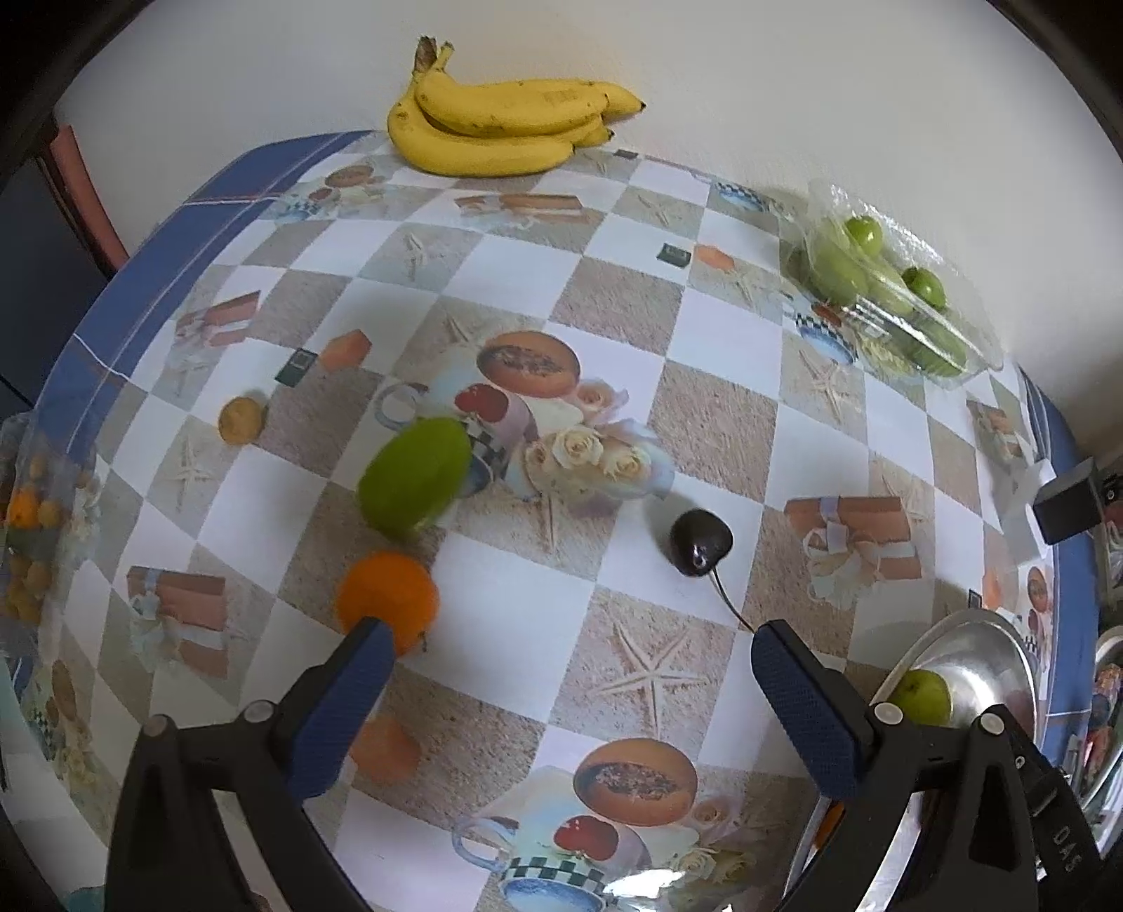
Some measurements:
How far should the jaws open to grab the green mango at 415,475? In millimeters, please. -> 36
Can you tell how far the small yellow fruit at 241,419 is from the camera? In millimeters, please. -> 171
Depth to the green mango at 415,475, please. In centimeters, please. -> 15.6
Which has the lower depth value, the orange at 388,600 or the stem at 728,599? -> orange
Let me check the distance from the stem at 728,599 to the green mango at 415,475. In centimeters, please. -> 14.1
